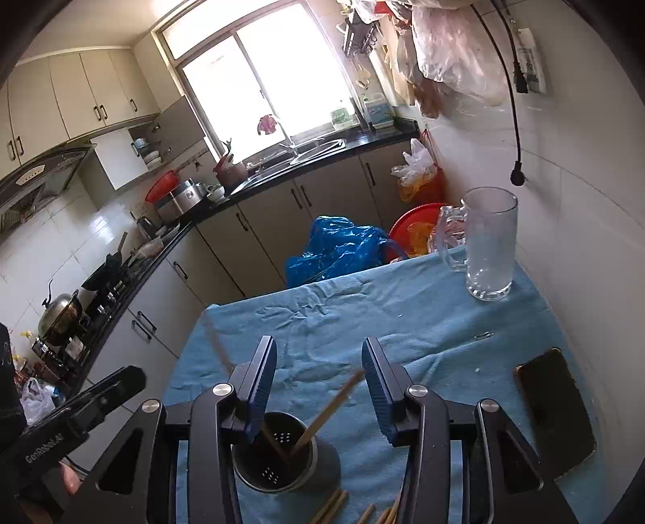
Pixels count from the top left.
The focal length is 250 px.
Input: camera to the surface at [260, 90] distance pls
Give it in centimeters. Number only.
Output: 139.7
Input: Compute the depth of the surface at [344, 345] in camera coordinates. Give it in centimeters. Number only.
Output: 36.4
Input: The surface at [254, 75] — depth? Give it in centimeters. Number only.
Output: 131.3
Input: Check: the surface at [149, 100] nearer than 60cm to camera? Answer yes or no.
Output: No.
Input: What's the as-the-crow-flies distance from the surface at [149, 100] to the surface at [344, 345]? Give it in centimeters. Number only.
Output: 222.6
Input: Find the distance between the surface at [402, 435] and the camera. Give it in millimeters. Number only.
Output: 66
